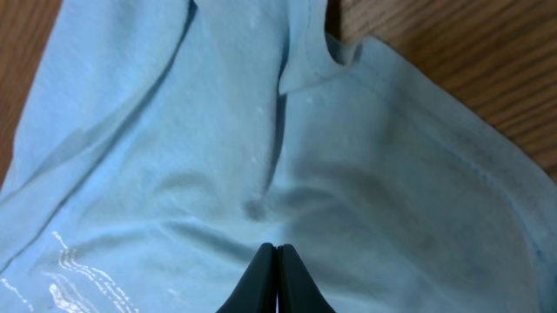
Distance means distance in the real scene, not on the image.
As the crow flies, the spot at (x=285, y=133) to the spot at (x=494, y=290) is 10.3 centimeters.
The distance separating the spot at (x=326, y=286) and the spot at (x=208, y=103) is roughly 10.5 centimeters.
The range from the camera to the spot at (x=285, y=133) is 12.2 centimeters.
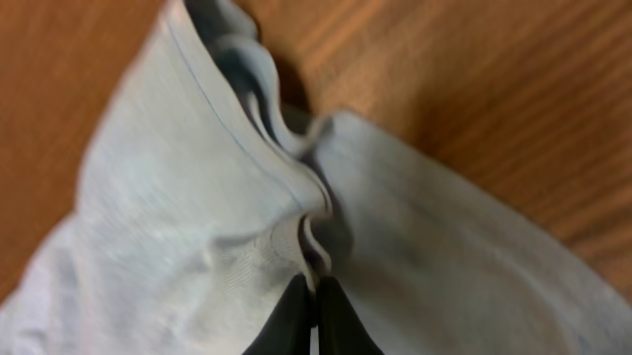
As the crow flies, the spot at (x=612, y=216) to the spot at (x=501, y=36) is 5.8 centimeters.
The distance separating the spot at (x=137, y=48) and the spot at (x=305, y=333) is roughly 12.5 centimeters.
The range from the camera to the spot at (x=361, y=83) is 10.2 centimeters.
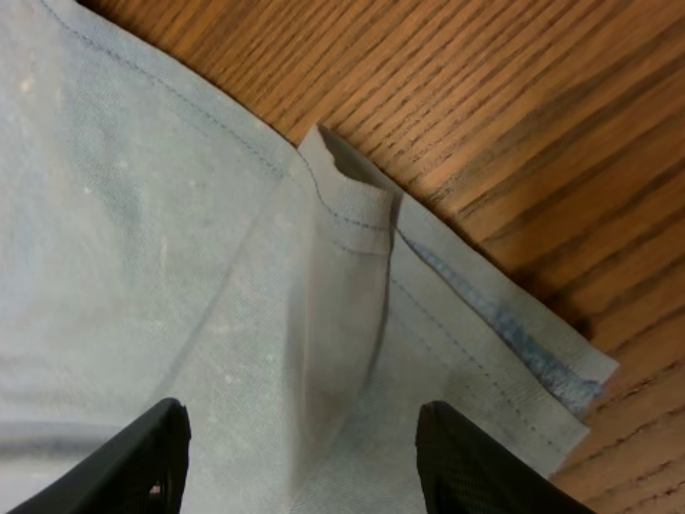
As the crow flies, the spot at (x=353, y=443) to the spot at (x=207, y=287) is 7.0 centimeters.
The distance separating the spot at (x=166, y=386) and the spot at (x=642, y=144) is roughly 16.5 centimeters.
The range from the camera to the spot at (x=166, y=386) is 16.8 centimeters.
